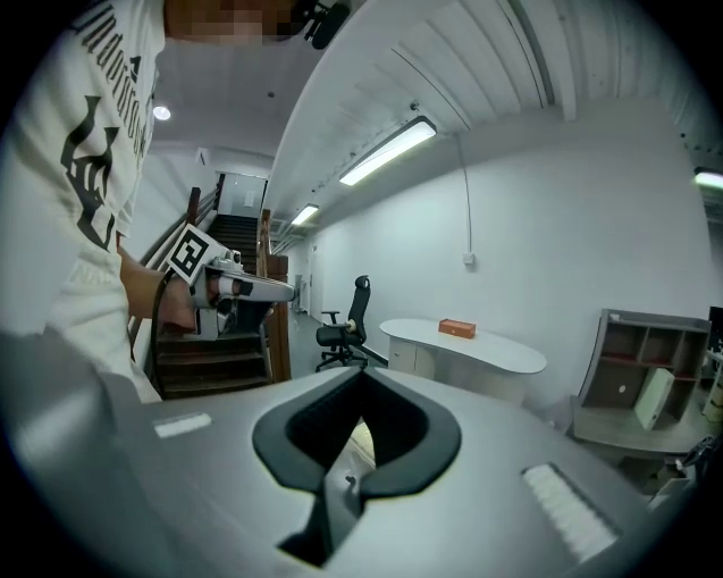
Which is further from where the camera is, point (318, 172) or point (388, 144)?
point (318, 172)

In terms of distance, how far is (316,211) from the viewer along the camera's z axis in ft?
12.339

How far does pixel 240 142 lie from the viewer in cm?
340.6

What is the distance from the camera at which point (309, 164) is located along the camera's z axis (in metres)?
1.895

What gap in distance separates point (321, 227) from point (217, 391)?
3.654m

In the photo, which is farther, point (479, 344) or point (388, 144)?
point (388, 144)

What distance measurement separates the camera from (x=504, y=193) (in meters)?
0.976

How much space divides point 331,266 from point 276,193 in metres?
1.682

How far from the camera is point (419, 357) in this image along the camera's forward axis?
116.8 centimetres

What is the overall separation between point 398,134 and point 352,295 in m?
2.242

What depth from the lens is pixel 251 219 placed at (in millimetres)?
4216

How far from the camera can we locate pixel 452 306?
1417mm

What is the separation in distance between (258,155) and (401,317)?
644.0 centimetres

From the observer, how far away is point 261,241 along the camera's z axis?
2907 millimetres

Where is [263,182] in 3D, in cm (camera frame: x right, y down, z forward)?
(-404.1, -437.3, 579.1)

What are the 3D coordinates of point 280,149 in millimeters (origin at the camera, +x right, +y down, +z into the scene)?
(-818, -1401, 1334)

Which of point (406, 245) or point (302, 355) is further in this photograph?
point (302, 355)

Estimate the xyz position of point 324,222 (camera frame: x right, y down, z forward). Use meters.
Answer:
(-0.877, -1.561, 3.777)

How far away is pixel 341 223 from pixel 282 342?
8.026 feet

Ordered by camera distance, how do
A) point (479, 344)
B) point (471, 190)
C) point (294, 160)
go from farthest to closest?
point (294, 160), point (471, 190), point (479, 344)

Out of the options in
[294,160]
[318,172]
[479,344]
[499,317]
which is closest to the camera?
[479,344]

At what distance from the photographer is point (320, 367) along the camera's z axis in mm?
2040

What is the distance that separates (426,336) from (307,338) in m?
2.422
